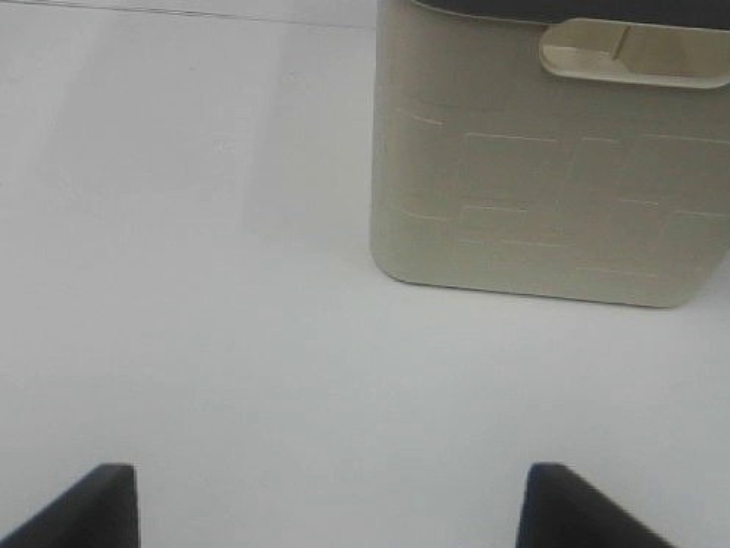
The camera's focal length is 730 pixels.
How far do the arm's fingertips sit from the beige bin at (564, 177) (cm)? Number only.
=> 30.8
